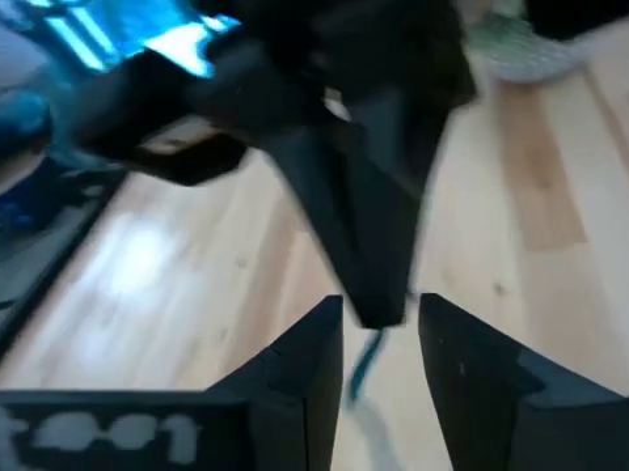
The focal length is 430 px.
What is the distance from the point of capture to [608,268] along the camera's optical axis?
231 mm

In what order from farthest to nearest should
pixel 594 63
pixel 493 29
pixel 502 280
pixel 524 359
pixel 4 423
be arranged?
pixel 594 63, pixel 493 29, pixel 502 280, pixel 524 359, pixel 4 423

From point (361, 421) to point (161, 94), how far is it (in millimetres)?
200

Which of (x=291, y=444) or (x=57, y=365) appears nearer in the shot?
(x=291, y=444)

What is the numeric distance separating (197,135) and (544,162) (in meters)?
0.258

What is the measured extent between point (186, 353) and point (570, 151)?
0.341 metres

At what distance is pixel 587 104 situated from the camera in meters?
0.327

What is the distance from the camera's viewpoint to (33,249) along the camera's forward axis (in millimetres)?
3110

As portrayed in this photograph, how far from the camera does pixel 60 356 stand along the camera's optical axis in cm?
44.3

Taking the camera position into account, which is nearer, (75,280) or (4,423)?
(4,423)

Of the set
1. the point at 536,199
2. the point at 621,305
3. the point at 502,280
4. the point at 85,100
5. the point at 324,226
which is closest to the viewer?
the point at 324,226

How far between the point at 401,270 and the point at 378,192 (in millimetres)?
21

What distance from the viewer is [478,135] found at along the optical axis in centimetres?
36.5

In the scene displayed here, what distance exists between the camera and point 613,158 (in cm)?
28.0

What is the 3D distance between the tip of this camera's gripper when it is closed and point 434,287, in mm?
186

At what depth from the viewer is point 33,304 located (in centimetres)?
53.4

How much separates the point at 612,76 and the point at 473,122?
11.5cm

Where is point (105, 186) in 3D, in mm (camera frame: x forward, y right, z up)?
(667, -316, 74)

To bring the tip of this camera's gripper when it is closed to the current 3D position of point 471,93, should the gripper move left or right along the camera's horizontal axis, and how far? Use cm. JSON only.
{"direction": "right", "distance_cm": 3.0}

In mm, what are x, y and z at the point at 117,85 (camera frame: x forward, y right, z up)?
(141, -63, 48)

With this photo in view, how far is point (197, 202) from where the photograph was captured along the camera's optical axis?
1.745ft

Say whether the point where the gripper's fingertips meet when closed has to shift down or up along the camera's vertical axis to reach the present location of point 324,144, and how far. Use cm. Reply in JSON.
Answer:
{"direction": "up", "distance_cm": 4.5}

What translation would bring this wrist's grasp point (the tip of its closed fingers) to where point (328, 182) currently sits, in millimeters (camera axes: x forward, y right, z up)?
(5, -14, 34)

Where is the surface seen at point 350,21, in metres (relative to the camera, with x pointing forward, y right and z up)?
(0.101, 0.009, 0.051)

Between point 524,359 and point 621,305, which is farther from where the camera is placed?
point 621,305

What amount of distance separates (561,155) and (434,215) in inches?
4.11

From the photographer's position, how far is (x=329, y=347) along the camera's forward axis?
0.249 feet
